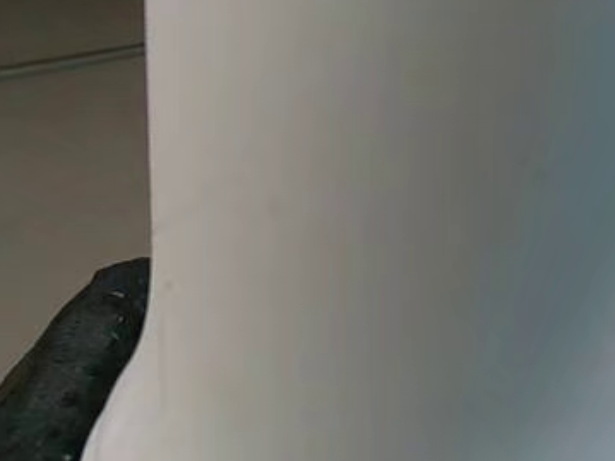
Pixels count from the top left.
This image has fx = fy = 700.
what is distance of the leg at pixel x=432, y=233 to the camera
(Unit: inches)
2.2 in
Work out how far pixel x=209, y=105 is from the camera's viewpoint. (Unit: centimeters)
6.0 cm
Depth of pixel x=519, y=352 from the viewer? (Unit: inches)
2.3 in
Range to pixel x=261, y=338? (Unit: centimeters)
6.2 cm
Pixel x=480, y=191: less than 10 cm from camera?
yes
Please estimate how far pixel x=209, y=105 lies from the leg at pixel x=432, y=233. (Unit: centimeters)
2.2 cm
